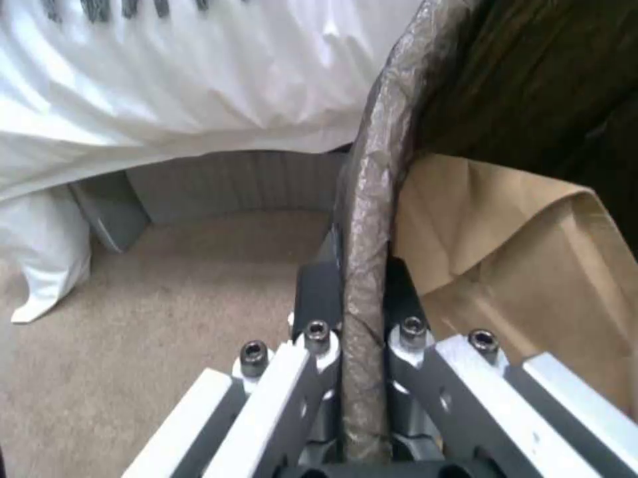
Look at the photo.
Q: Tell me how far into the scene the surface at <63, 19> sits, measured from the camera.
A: 40.9cm
